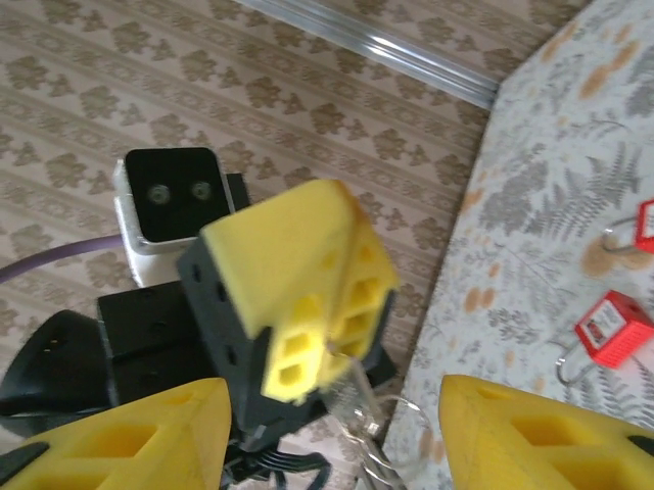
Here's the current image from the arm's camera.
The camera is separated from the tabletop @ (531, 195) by 50.7 cm.
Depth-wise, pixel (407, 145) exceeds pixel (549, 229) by 36.5 cm.
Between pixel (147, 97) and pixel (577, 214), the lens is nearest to pixel (577, 214).
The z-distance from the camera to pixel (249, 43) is 78.9 cm.
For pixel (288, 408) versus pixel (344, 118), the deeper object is pixel (344, 118).
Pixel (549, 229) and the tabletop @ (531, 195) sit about 7.8 cm from each other.
